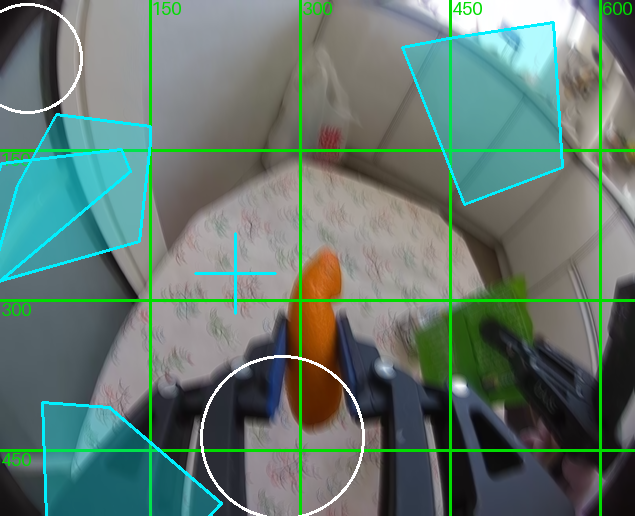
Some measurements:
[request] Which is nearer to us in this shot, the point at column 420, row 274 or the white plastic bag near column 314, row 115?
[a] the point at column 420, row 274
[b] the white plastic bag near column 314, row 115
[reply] a
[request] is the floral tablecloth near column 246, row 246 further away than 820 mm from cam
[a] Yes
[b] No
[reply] b
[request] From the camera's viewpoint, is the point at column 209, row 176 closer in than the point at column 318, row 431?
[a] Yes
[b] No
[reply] b
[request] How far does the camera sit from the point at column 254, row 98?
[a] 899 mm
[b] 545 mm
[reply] b
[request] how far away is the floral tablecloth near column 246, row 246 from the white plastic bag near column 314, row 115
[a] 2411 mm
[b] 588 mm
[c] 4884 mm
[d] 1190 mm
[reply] b
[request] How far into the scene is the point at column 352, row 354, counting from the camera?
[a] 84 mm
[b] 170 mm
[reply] a
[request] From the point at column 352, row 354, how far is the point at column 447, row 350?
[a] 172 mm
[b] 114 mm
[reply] a
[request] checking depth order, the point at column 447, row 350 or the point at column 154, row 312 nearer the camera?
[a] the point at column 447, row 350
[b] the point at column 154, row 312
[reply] a
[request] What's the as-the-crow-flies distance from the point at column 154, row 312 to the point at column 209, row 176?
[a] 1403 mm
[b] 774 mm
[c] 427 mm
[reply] c
